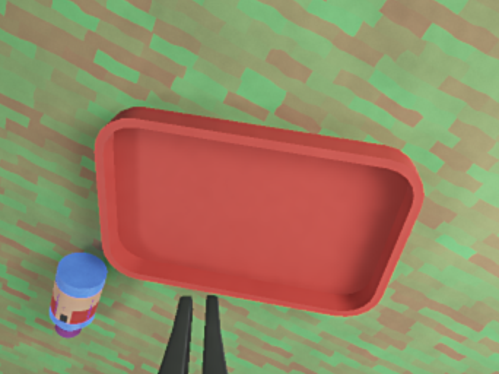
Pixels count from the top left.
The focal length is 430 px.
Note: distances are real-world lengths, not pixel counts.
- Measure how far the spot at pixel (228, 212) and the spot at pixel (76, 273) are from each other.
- 17.1 cm
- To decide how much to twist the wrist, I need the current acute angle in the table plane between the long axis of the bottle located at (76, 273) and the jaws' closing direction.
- 68 degrees
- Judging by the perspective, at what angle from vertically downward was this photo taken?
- 32 degrees
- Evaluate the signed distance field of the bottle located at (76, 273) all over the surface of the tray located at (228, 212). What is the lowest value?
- 2.2 cm
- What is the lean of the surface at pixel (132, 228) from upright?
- 90 degrees
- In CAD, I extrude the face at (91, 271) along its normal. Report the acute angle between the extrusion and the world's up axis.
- 90 degrees
